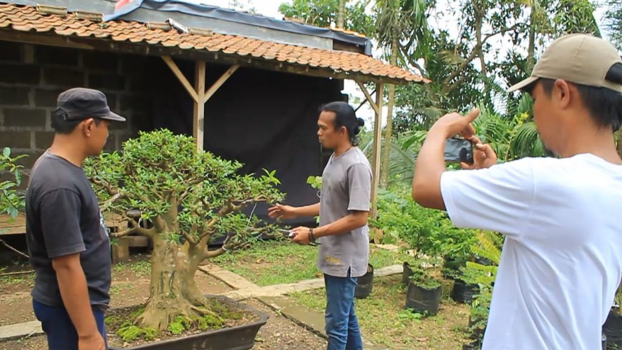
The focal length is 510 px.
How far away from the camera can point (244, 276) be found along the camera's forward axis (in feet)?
20.7

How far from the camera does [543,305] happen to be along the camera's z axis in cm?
128

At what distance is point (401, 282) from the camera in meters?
6.04

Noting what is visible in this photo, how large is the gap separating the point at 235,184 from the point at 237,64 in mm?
3593

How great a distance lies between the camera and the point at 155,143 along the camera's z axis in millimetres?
3646

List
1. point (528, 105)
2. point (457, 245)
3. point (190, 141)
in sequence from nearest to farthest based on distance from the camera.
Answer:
point (190, 141) < point (457, 245) < point (528, 105)

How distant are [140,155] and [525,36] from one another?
44.3ft

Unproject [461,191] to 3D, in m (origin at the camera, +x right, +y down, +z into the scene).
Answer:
(0.38, 0.04, 1.27)

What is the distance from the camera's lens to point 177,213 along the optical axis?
3711 mm

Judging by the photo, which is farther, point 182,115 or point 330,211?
point 182,115

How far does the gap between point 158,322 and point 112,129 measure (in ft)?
15.0

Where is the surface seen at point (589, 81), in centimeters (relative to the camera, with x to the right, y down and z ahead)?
(69, -23, 125)

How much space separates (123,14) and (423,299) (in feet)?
18.0

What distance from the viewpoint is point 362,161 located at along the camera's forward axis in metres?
3.18

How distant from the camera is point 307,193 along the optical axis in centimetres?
878

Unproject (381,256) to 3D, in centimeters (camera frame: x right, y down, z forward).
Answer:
(102, 118, 738)

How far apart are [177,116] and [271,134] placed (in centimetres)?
160

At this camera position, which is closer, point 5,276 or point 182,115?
point 5,276

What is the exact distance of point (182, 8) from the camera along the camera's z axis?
25.7 feet

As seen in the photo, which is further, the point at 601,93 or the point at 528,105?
the point at 528,105

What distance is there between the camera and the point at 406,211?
19.2 ft

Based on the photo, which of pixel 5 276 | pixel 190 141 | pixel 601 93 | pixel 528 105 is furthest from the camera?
pixel 528 105

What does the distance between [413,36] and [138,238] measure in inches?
336
